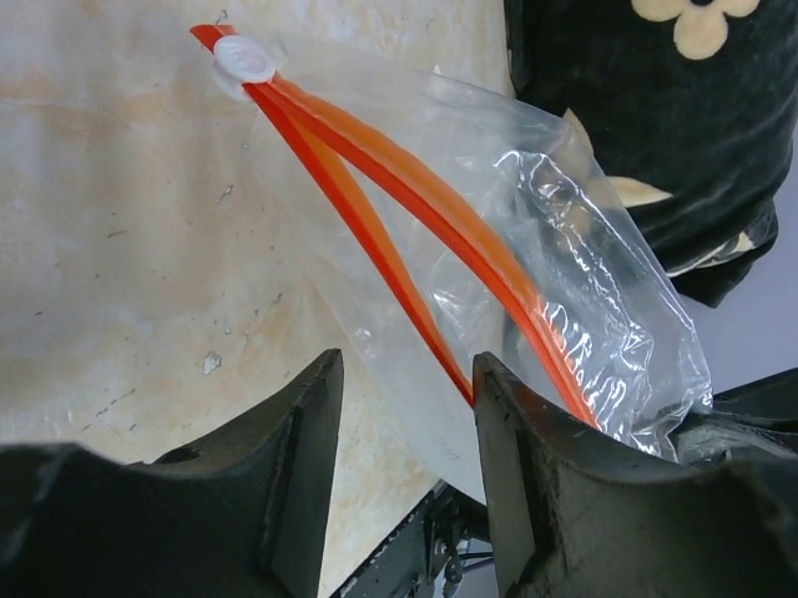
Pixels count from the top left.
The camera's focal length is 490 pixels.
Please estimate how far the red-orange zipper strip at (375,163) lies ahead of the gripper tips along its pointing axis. 0.025m
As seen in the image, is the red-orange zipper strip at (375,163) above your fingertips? yes
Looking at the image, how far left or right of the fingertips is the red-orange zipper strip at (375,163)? 0.009m left
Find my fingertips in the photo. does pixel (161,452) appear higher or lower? lower
